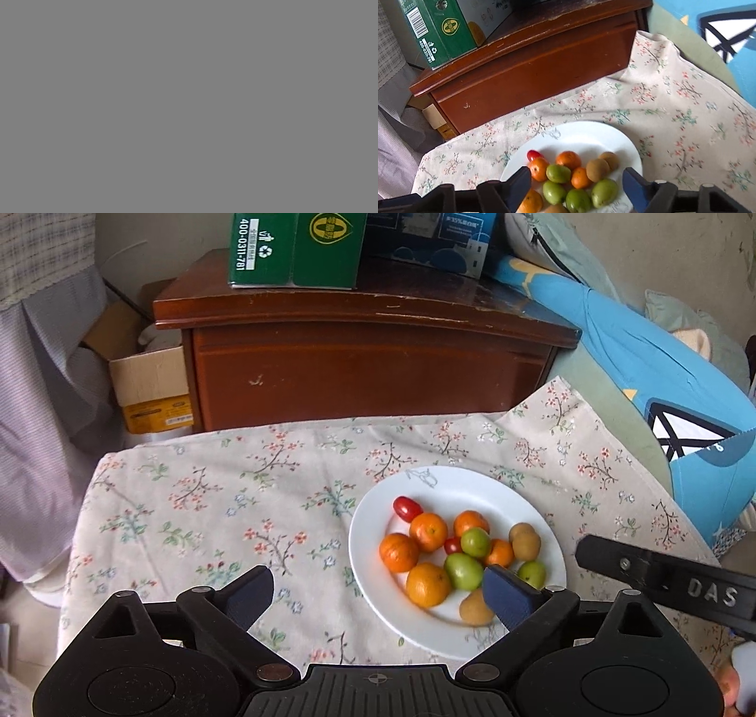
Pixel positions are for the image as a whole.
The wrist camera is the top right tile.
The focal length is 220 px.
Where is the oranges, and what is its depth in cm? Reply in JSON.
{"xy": [568, 159], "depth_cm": 28.7}
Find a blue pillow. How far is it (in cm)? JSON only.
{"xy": [740, 18], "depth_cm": 15.3}
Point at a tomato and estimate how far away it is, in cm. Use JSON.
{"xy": [534, 154], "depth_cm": 32.3}
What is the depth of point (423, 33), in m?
0.295
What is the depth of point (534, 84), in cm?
41.2
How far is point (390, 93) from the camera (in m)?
0.459
